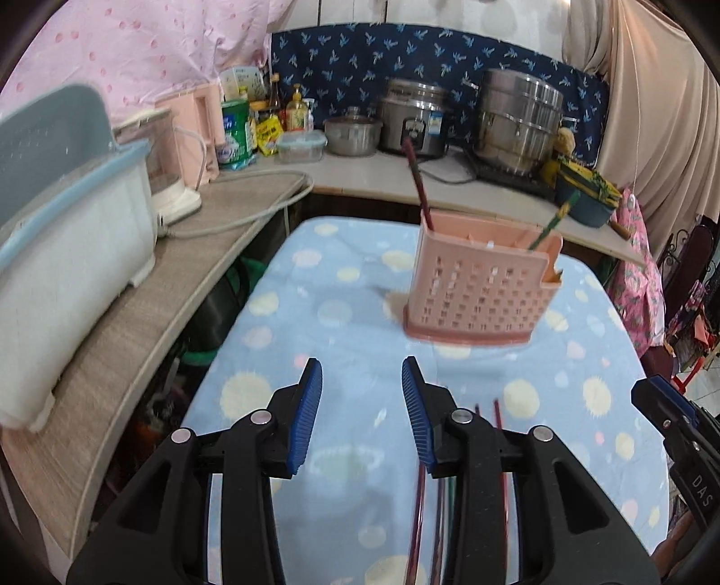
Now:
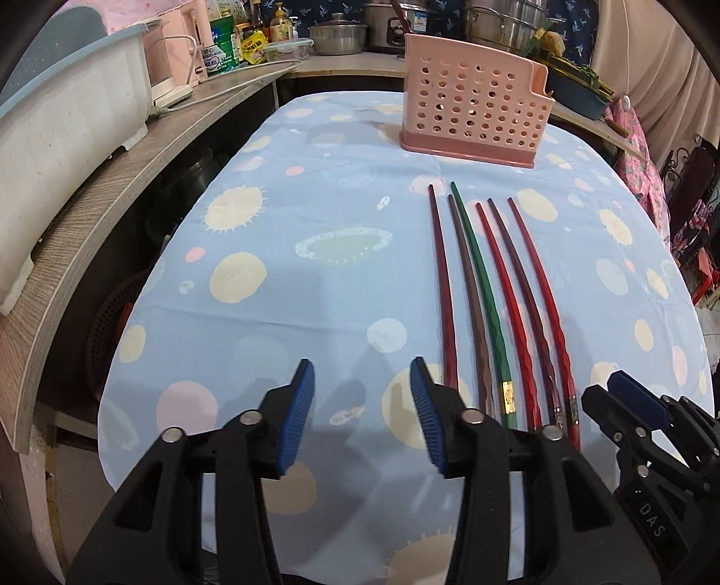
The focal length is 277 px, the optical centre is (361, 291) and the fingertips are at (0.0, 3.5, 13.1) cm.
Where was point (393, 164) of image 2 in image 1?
[394, 365]
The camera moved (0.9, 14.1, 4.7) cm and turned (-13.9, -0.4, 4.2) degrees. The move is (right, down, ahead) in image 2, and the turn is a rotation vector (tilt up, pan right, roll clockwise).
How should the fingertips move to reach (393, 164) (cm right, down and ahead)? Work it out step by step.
Match in image 1: (394, 365)
Lens distortion: too large to triangulate
Depth by eye ≈ 28.1 cm
Right of the camera ≈ 3.6 cm
Down from the camera ≈ -14.0 cm
From the fingertips = (right, down, depth) - fingertips = (3.6, -14.0, 28.1) - (0.0, 3.5, 13.1) = (3.6, -17.5, 15.0) cm
Between the fingers? no
